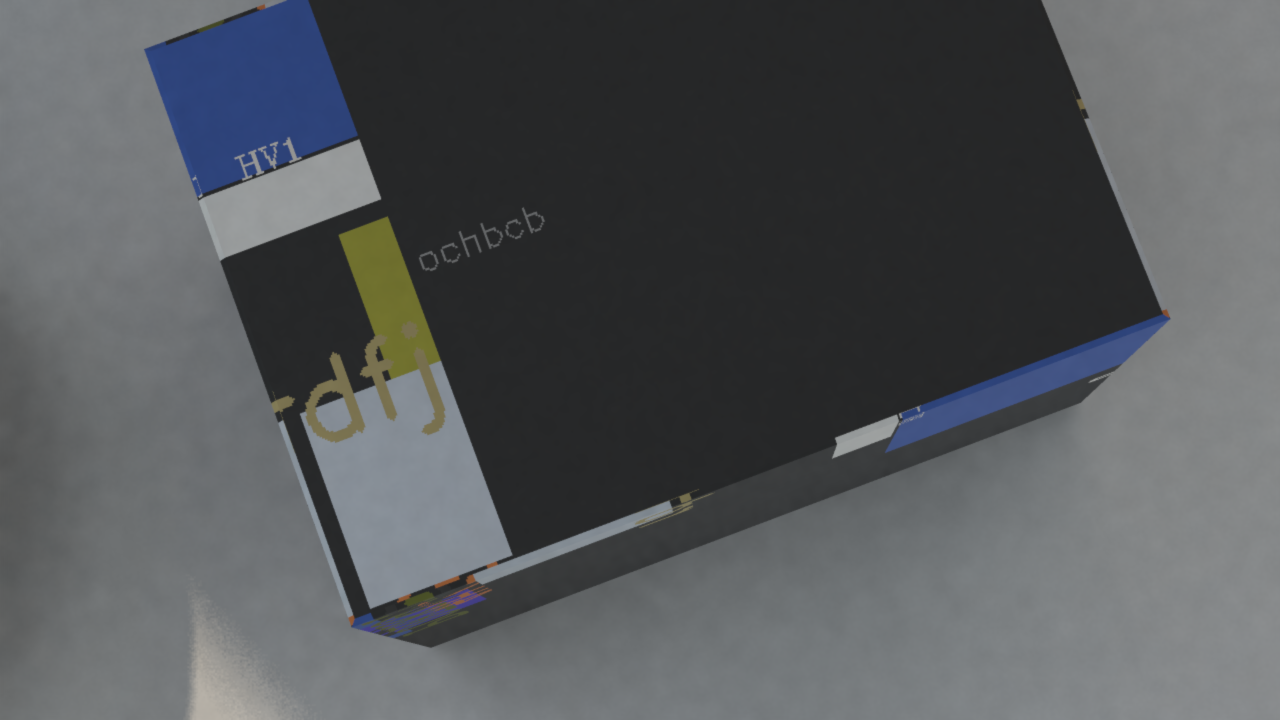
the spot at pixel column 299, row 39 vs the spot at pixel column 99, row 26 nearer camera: The spot at pixel column 299, row 39
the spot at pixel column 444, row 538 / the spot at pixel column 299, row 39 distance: 6.5 centimeters
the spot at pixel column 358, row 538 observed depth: 34.8 centimeters
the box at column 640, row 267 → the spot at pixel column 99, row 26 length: 14.0 centimeters
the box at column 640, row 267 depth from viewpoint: 35.1 centimeters
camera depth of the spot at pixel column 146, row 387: 44.5 centimeters
